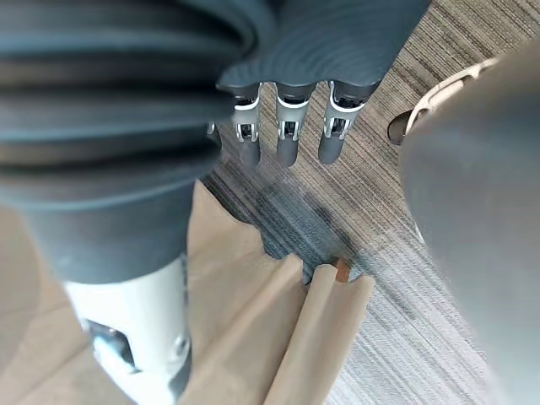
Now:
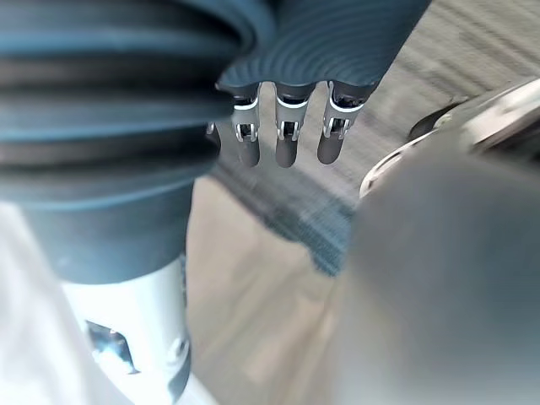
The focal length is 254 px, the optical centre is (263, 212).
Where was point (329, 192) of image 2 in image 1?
[295, 175]
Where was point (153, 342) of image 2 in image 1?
on the gripper
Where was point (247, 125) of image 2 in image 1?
on the gripper
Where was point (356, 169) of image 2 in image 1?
hidden
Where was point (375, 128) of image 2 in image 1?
hidden
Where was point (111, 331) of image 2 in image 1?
on the gripper
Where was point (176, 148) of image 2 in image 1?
on the gripper
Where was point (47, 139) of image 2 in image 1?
on the gripper
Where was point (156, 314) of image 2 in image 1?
on the gripper
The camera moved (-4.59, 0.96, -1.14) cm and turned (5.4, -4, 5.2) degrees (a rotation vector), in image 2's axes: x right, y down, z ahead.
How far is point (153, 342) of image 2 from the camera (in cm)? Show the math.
Same point in image 1: it moves with the camera, so can't triangulate
Estimated depth ≈ 7.2 cm
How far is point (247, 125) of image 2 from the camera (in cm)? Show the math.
Same point in image 1: it moves with the camera, so can't triangulate
Estimated depth ≈ 15.1 cm
